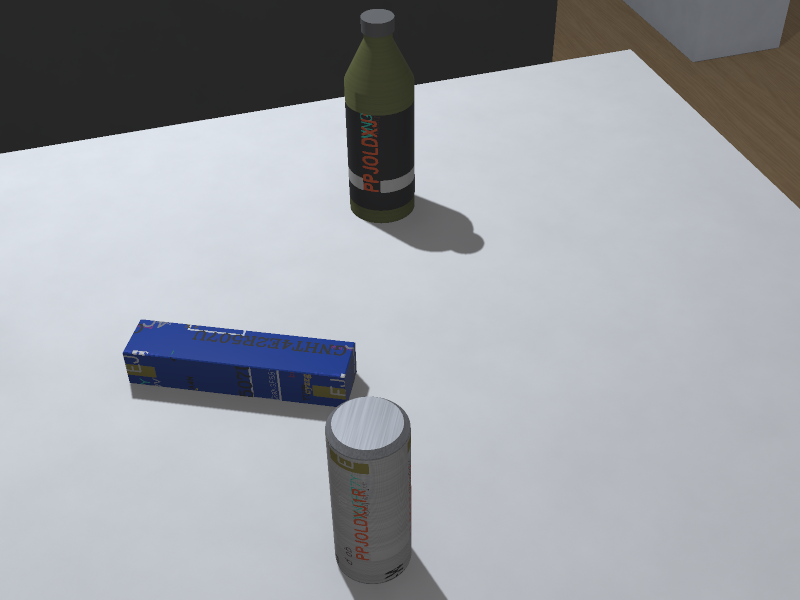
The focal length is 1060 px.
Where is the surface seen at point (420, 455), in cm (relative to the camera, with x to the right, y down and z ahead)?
(1.6, 11.9, 80.6)

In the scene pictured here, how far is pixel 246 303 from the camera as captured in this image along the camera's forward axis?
3.105 feet

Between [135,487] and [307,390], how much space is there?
0.150 m

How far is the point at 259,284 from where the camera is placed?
3.172 ft

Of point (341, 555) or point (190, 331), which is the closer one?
point (341, 555)

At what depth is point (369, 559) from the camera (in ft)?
2.282

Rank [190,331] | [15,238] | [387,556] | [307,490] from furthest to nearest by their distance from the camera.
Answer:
[15,238], [190,331], [307,490], [387,556]

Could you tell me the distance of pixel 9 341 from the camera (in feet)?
2.989

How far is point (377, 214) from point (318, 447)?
297mm

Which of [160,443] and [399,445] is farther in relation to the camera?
[160,443]

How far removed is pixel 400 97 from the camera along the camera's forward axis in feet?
3.136

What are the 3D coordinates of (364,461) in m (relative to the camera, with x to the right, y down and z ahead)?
(-0.021, 0.097, 0.633)

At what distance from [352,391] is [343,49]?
735mm

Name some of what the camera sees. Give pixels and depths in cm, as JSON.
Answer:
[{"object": "can", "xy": [370, 488], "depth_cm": 64.9}]

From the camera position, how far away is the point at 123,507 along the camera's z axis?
2.529ft

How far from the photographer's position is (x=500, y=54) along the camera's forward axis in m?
1.543

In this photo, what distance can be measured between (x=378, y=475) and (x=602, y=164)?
0.580 m

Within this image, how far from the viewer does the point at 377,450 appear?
2.078 ft
